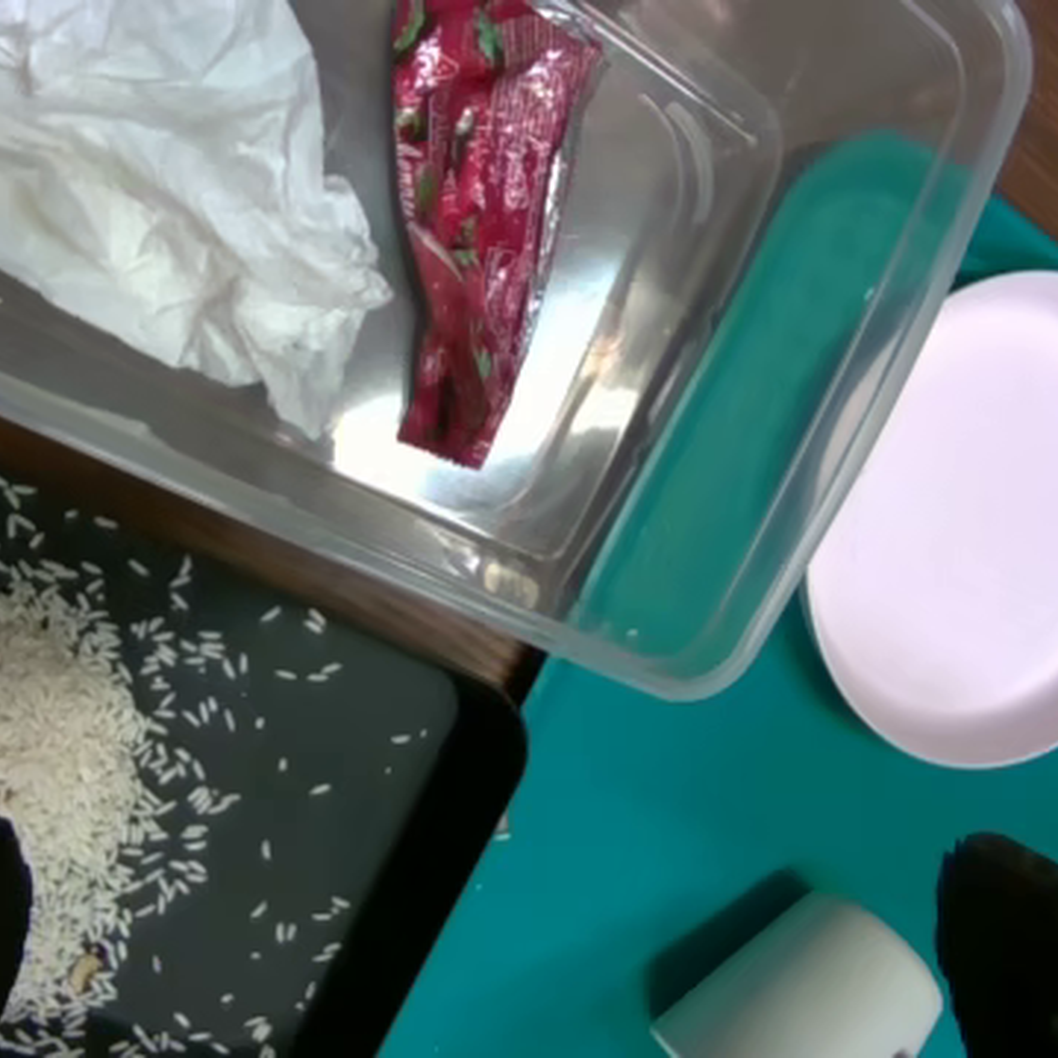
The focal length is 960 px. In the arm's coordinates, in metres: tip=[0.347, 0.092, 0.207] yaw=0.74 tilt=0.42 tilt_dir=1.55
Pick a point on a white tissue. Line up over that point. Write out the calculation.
White tissue: pixel (95, 127)
Going straight down, the gripper lands at: (283, 540)
Error right in the picture ≈ -0.046 m
Error up in the picture ≈ 0.108 m
Picture right, in the arm's axes = (cos(yaw), sin(yaw)) = (cos(0.74), sin(0.74)) = (0.738, 0.674)
Picture up, in the arm's axes = (-sin(yaw), cos(yaw)) = (-0.674, 0.738)
Move = error right * picture right + error up * picture up = -0.046 * (0.738, 0.674) + 0.108 * (-0.674, 0.738) = (-0.107, 0.049) m
New position = tip + move = (0.347, 0.092) + (-0.107, 0.049) = (0.240, 0.141) m
Length of the move = sqrt((-0.107)^2 + 0.049^2) = 0.118 m
Already lined up (within 0.02 m)? 0.118 >= 0.02, so no
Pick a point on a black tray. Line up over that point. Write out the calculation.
Black tray: pixel (377, 841)
Going straight down, the gripper lands at: (283, 540)
Error right in the picture ≈ 0.030 m
Error up in the picture ≈ -0.107 m
Picture right, in the arm's axes = (cos(yaw), sin(yaw)) = (cos(0.74), sin(0.74)) = (0.738, 0.674)
Picture up, in the arm's axes = (-sin(yaw), cos(yaw)) = (-0.674, 0.738)
Move = error right * picture right + error up * picture up = 0.030 * (0.738, 0.674) + (-0.107) * (-0.674, 0.738) = (0.094, -0.059) m
New position = tip + move = (0.347, 0.092) + (0.094, -0.059) = (0.441, 0.033) m
Length of the move = sqrt(0.094^2 + (-0.059)^2) = 0.111 m
Already lined up (within 0.02 m)? 0.111 >= 0.02, so no
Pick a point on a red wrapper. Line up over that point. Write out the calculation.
Red wrapper: pixel (495, 69)
Going straight down, the gripper lands at: (283, 540)
Error right in the picture ≈ 0.056 m
Error up in the picture ≈ 0.131 m
Picture right, in the arm's axes = (cos(yaw), sin(yaw)) = (cos(0.74), sin(0.74)) = (0.738, 0.674)
Picture up, in the arm's axes = (-sin(yaw), cos(yaw)) = (-0.674, 0.738)
Move = error right * picture right + error up * picture up = 0.056 * (0.738, 0.674) + 0.131 * (-0.674, 0.738) = (-0.047, 0.134) m
New position = tip + move = (0.347, 0.092) + (-0.047, 0.134) = (0.300, 0.226) m
Length of the move = sqrt((-0.047)^2 + 0.134^2) = 0.142 m
Already lined up (within 0.02 m)? 0.142 >= 0.02, so no
